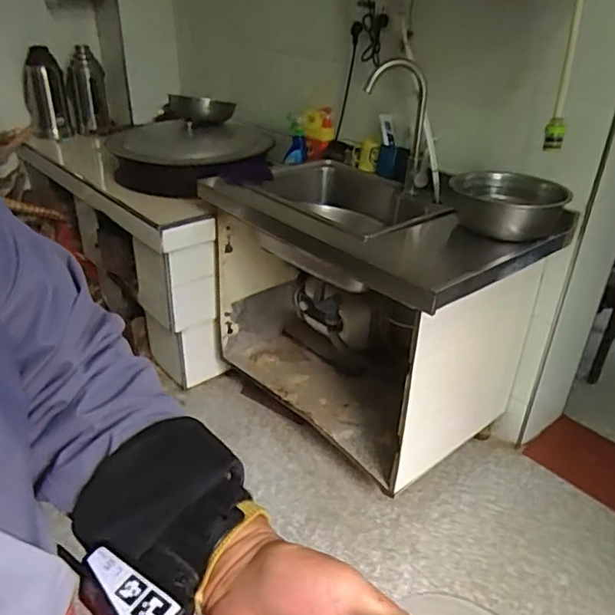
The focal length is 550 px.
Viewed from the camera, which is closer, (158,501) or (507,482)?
(158,501)

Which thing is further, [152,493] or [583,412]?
[583,412]

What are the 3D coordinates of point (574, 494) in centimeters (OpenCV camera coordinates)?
(79.1, 55.5, 164.0)

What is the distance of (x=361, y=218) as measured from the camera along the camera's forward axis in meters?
1.80

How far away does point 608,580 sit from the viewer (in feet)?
4.54

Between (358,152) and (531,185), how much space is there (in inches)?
23.58

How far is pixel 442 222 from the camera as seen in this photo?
56.72 inches

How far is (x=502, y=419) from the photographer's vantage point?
1818 millimetres

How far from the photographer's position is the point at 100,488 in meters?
0.32

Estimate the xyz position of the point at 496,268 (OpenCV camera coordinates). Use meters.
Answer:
(0.412, -0.086, 1.207)

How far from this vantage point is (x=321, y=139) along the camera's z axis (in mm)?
2016

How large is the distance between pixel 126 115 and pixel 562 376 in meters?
2.11

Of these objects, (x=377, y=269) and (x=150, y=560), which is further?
(x=377, y=269)

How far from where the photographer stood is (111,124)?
252.1 cm

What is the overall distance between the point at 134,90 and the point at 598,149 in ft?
6.32

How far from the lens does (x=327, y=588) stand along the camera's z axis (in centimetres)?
28.5

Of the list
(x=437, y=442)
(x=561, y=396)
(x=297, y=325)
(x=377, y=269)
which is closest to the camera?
(x=377, y=269)

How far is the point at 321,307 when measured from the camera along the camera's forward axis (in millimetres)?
1960

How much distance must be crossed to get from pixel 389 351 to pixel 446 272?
0.67 m

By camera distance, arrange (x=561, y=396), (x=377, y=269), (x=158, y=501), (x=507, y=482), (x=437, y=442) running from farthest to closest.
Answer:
(x=561, y=396) > (x=507, y=482) > (x=437, y=442) > (x=377, y=269) > (x=158, y=501)

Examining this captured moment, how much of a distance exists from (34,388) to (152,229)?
1.43 metres

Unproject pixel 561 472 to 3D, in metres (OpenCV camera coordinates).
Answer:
(0.816, 0.530, 1.778)
